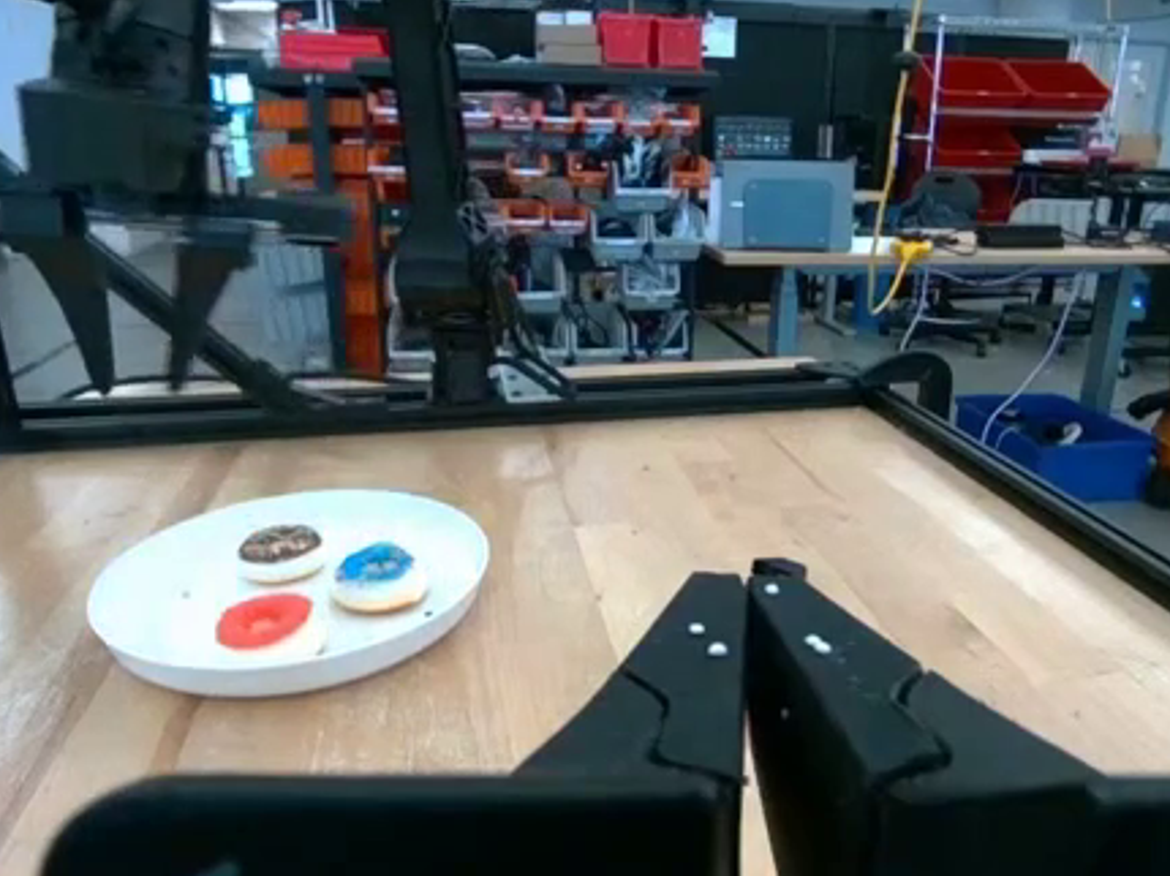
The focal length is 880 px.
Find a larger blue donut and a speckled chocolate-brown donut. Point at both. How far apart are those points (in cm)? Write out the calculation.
Larger blue donut: pixel (382, 561), depth ~ 45.9 cm
Speckled chocolate-brown donut: pixel (284, 542), depth ~ 48.8 cm
Difference across the image ~ 6.4 cm
Depth difference = 48.8 - 45.9 = 2.9 cm
Total distance = sqrt(difference across the image**2 + depth difference**2) = sqrt(6.4**2 + 2.9**2) = 7.0 cm
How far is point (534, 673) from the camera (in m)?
0.405
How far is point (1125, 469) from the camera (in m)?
2.430
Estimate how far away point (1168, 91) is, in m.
4.353
